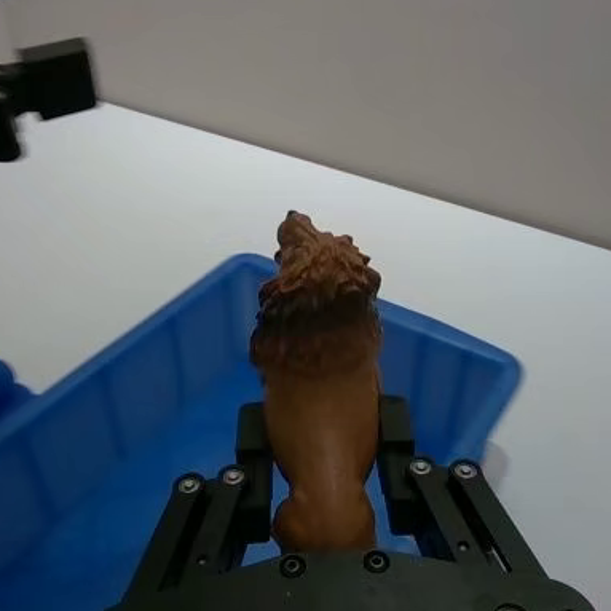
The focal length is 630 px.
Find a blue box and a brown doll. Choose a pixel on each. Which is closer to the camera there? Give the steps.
Blue box: at (23, 538), depth ≈ 28.9 cm
Brown doll: at (316, 339), depth ≈ 15.3 cm
Comparison: 15.3 < 28.9
Answer: brown doll
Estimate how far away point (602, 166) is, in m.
0.492
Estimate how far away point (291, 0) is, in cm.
58.1
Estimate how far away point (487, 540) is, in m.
0.129
